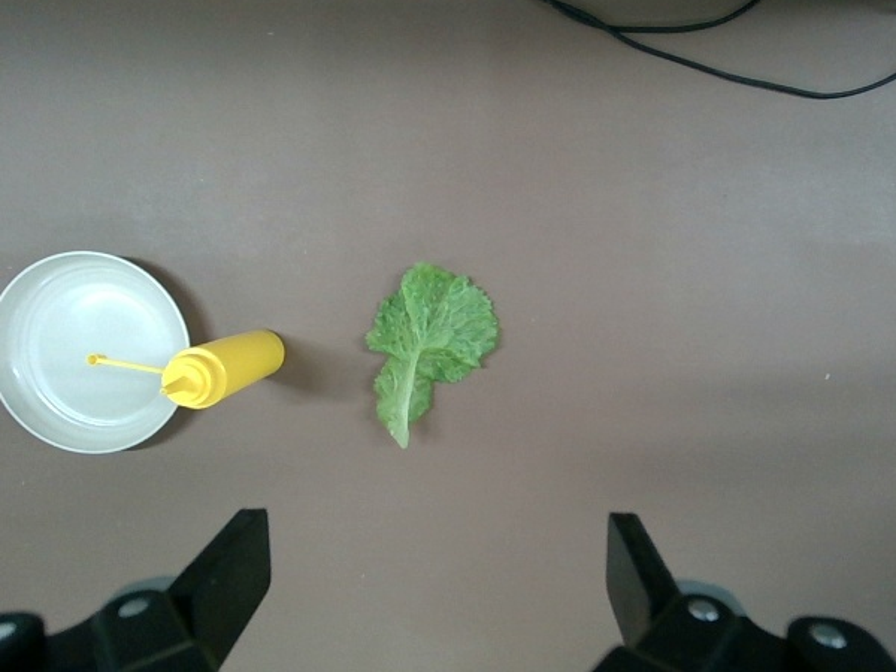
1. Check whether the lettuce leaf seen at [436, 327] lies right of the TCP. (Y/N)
N
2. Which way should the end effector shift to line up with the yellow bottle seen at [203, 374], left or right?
left
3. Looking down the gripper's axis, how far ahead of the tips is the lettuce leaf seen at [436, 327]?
39.7 cm
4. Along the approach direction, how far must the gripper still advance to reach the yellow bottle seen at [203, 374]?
26.6 cm
